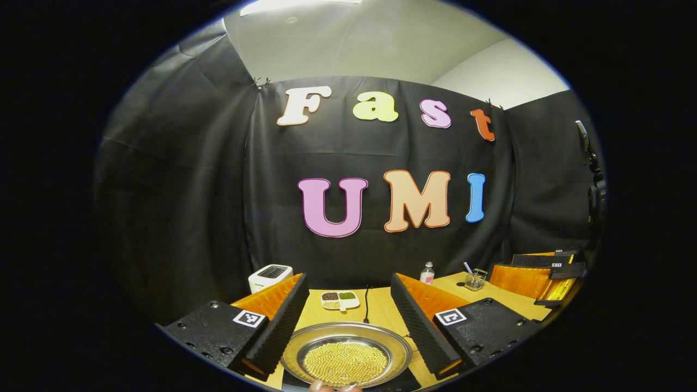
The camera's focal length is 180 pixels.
depth from camera for the spot at [210, 171]
52.4 centimeters

depth from camera for the spot at [372, 87]
76.1 centimeters

depth from camera for the spot at [208, 221]
50.8 centimeters

depth from camera for the spot at [355, 184]
75.5 centimeters

depth from camera for the spot at [295, 246]
76.4 centimeters

depth from camera for the spot at [434, 218]
74.2 centimeters

